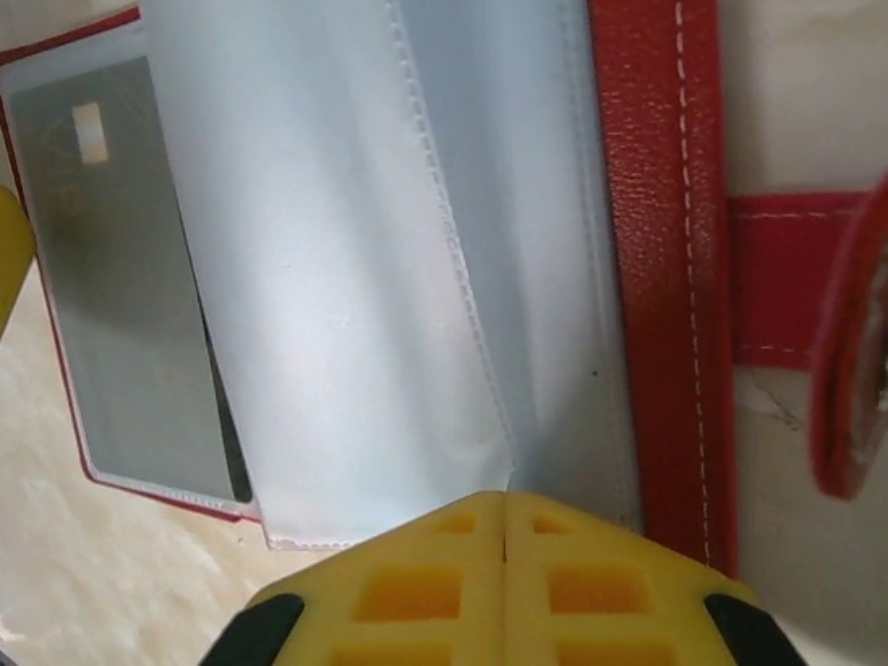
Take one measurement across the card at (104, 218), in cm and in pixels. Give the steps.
True size: about 9.9 cm
Edges: (62, 38), (172, 502)
Apparent size = sqrt((172 - 62)^2 + (502 - 38)^2) = 477 px
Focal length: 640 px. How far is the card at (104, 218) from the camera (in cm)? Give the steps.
Depth = focal length * true size / apparent size = 640 * 9.9 / 477 = 13.3 cm
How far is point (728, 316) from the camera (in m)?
0.079
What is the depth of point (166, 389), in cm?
13.2
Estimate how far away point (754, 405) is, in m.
0.083
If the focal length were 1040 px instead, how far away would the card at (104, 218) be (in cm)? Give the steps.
Depth = focal length * true size / apparent size = 1040 * 9.9 / 477 = 21.6 cm
